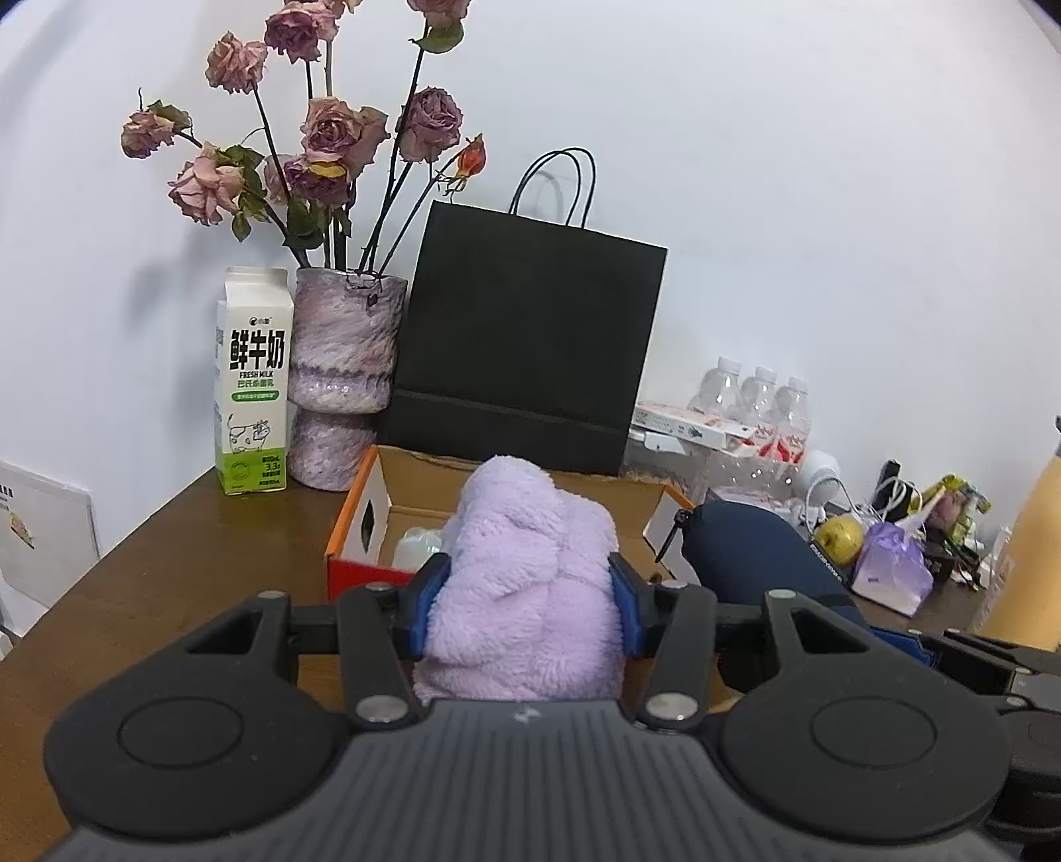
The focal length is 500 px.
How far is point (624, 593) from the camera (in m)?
0.118
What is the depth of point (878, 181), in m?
0.561
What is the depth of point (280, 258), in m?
0.539
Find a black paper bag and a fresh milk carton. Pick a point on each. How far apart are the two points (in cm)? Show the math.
Black paper bag: at (531, 345), depth ~ 49.3 cm
Fresh milk carton: at (252, 385), depth ~ 43.1 cm
Gap across the image ~ 27.7 cm
Depth gap = 49.3 - 43.1 = 6.2 cm
Total distance = sqrt(gap across the image**2 + depth gap**2) = sqrt(27.7**2 + 6.2**2) = 28.4 cm
